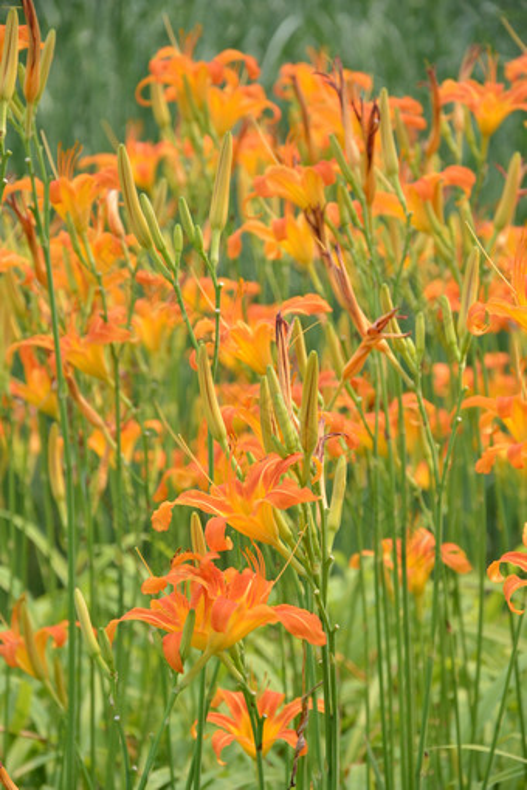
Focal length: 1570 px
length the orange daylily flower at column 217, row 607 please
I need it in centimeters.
12.0cm or so.
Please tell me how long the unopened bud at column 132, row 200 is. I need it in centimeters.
Probably 7.3cm.
